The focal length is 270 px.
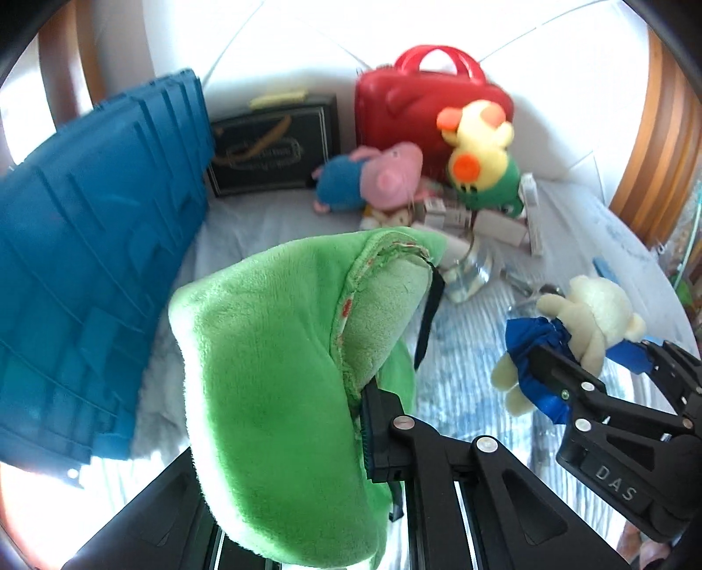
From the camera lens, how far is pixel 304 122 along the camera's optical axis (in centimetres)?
38.8

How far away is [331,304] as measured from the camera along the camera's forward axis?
98 mm

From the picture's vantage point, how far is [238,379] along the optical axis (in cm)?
6.2

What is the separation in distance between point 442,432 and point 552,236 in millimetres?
423

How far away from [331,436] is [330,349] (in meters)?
0.03

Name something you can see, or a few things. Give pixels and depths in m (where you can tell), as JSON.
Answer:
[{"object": "blue crate", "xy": [88, 272]}, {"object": "green plush hat", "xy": [281, 364], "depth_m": 0.071}]

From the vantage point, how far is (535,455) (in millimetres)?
194

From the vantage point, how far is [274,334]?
0.07m

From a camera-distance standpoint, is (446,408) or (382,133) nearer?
(446,408)

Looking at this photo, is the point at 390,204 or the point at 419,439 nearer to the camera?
the point at 419,439

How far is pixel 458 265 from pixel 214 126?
482 millimetres

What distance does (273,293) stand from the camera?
0.08 metres

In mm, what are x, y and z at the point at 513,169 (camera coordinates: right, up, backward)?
(236, 184, -294)

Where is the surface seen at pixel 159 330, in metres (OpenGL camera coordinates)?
(-0.265, -0.044, -0.315)

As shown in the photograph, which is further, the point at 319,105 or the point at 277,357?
the point at 319,105

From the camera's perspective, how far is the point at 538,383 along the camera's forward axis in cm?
11.8

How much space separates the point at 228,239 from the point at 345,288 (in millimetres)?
386

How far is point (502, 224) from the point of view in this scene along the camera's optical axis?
0.36 metres
